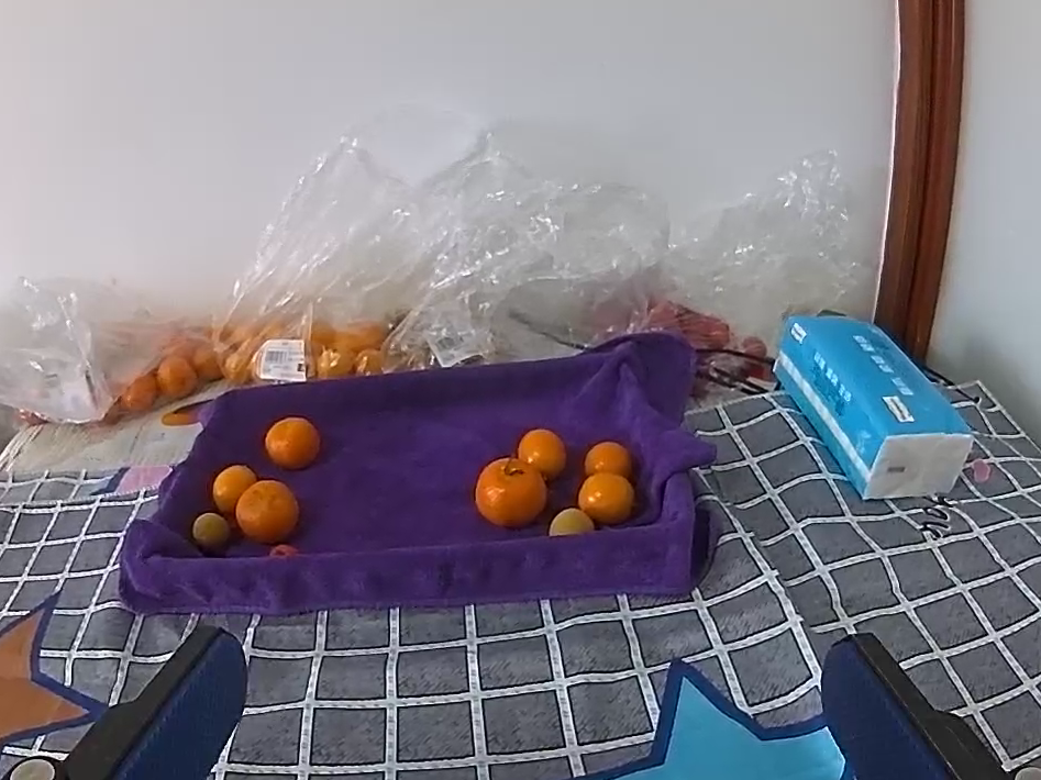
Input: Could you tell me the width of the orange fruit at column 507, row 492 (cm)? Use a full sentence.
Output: Side to side, the width of the orange fruit at column 507, row 492 is about 4 centimetres.
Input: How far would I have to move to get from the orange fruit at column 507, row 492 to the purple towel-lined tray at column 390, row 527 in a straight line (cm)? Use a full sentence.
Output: The actual distance between the orange fruit at column 507, row 492 and the purple towel-lined tray at column 390, row 527 is close to 8 centimetres.
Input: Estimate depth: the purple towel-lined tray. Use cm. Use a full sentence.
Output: Along the camera's viewing axis, the purple towel-lined tray is 42 centimetres out.
